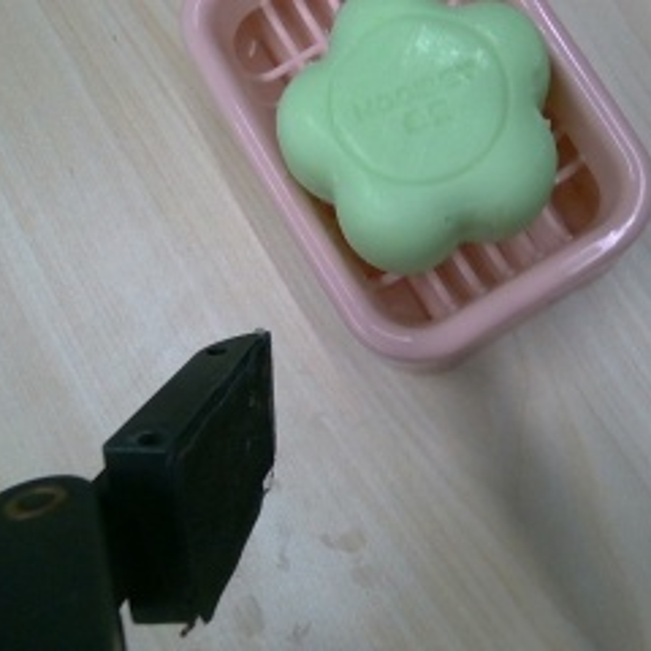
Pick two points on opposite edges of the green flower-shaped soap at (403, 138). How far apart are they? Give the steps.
True size ≈ 6.1 cm
Opposite edges: (278, 138), (554, 138)
Size in the image = 554 − 278 = 276 px
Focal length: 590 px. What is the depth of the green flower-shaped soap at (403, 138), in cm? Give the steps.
Depth = focal length × true size ÷ size in the image = 590 × 6.1 ÷ 276 = 13.0 cm
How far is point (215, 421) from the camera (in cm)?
7.4
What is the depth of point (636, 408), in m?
0.165
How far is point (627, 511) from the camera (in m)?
0.162
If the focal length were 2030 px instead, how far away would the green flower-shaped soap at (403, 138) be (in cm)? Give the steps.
Depth = focal length × true size ÷ size in the image = 2030 × 6.1 ÷ 276 = 44.9 cm
